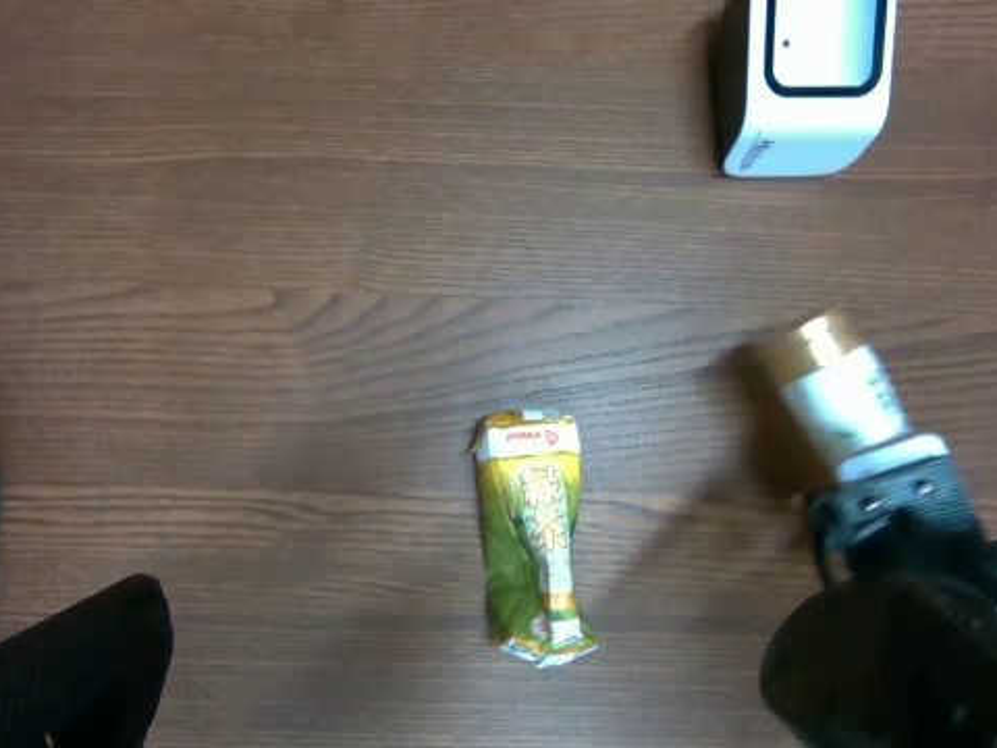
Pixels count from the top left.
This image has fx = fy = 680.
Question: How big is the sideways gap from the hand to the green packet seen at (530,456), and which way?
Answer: 1cm to the right to line up with the green packet.

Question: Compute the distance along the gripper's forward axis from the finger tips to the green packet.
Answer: The green packet: 24cm.

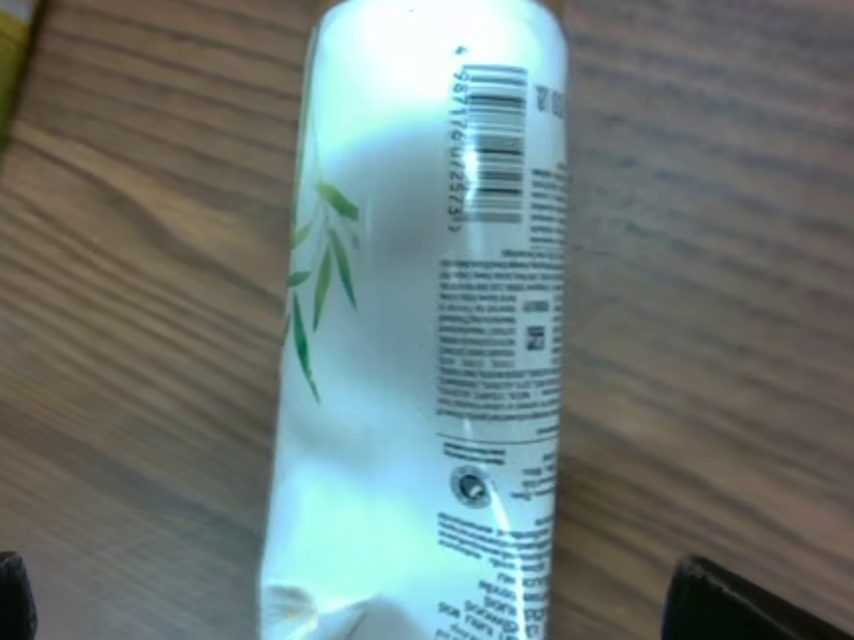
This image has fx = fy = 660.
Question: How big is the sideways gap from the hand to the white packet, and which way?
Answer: 2cm to the right to line up with the white packet.

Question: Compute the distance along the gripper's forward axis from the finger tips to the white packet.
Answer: The white packet: 2cm.

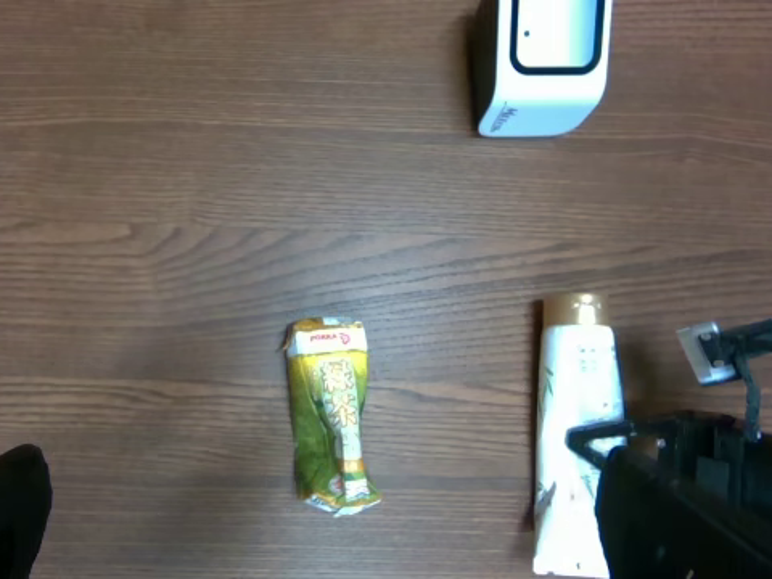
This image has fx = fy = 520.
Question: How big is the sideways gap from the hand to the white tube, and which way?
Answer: 20cm to the right to line up with the white tube.

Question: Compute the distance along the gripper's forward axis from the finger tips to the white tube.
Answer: The white tube: 24cm.

